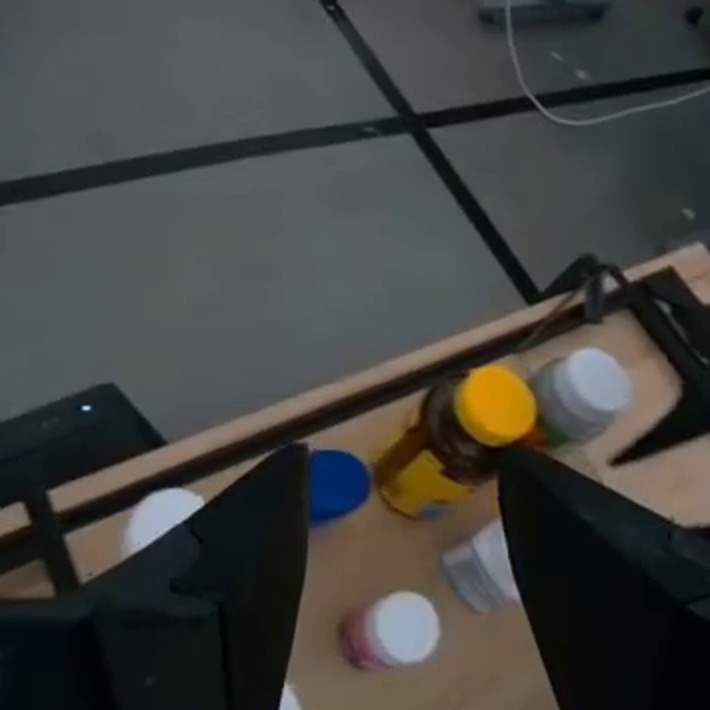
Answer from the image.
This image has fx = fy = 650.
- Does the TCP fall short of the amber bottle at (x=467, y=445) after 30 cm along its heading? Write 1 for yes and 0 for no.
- 0
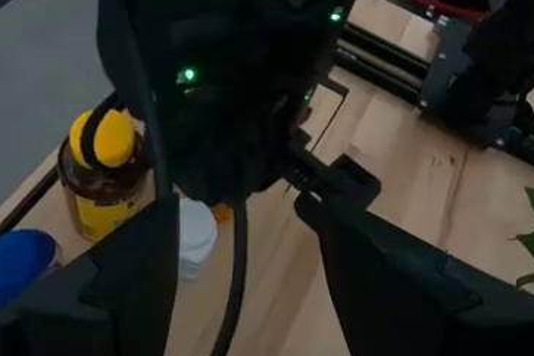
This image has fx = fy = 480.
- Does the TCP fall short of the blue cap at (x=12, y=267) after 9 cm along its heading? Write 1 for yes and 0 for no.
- 1
